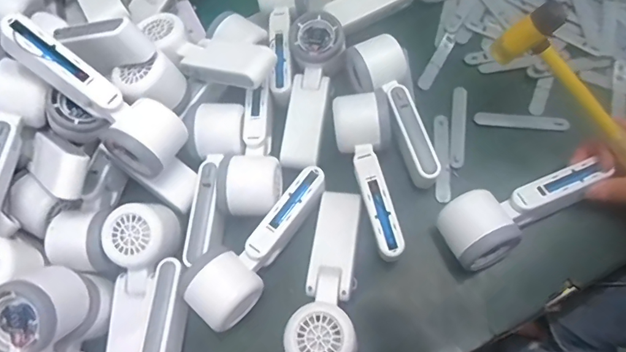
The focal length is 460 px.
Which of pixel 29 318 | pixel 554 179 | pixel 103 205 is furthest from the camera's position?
pixel 103 205

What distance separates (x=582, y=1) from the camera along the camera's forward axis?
50.2 cm

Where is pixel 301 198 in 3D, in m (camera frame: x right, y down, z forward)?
(-0.011, 0.021, 0.429)

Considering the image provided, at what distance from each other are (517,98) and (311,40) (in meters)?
0.23

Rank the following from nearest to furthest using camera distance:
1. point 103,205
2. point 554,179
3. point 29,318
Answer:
point 29,318
point 554,179
point 103,205

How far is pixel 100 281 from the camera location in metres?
0.44

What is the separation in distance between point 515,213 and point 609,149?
103 mm

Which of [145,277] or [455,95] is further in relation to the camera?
[455,95]

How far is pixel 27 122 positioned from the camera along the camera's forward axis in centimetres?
44.0

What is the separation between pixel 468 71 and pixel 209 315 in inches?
14.44

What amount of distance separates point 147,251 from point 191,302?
0.06 metres

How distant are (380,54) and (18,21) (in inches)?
12.54

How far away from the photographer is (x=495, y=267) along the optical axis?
0.42 meters

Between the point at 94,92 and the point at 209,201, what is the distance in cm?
13.6

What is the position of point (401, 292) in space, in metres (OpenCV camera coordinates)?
(0.084, 0.110, 0.432)

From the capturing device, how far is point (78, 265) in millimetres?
427

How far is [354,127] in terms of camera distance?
443 mm

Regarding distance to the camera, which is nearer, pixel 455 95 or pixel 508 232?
pixel 508 232

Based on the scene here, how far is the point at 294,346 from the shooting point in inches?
14.61

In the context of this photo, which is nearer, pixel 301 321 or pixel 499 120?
pixel 301 321

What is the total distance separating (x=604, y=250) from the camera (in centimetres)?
42.9

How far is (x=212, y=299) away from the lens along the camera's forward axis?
0.40 metres

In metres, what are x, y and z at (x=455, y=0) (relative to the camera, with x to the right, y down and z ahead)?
(0.168, -0.208, 0.527)
